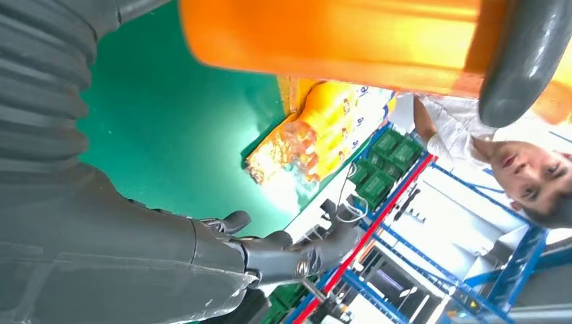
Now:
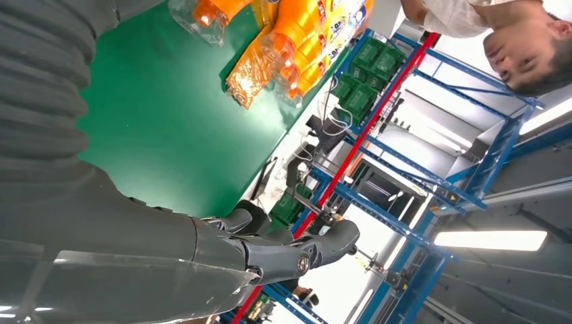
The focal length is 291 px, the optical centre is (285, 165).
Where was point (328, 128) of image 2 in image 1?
[342, 213]
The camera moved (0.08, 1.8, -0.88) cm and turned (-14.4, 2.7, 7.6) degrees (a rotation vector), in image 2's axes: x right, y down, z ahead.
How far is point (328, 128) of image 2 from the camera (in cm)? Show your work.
Same point in image 1: (342, 213)
Lens distortion: small
With the camera's turn undone = (342, 213) rotated by (14.4, -2.7, -7.6) degrees = (328, 133)
Parallax in y = 133 − 128 = 5 px, too small to triangulate
Depth by eye ≈ 94.1 cm
